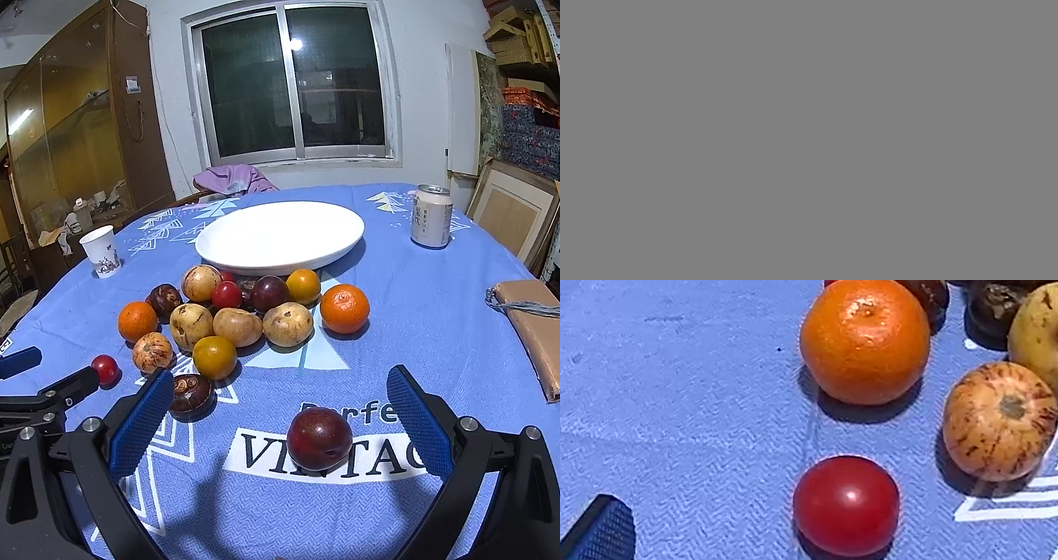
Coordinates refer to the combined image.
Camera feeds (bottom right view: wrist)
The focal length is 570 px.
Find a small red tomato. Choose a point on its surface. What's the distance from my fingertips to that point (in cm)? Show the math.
Where the fingertips would meet: at (865, 490), depth ≈ 13.1 cm
Small red tomato: at (845, 506), depth ≈ 15.3 cm
Forward = object depth - fingertip depth = 15.3 - 13.1 = 2.2 cm
Right of the fingertips ≈ -0.5 cm
Down from the fingertips ≈ 1.1 cm
Total distance = sqrt(forward^2 + right^2 + down^2) = sqrt(2.2^2 + (-0.5)^2 + 1.1^2) = 2.5 cm
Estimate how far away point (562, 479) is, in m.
0.182
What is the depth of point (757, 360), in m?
0.231
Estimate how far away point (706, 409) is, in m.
0.211
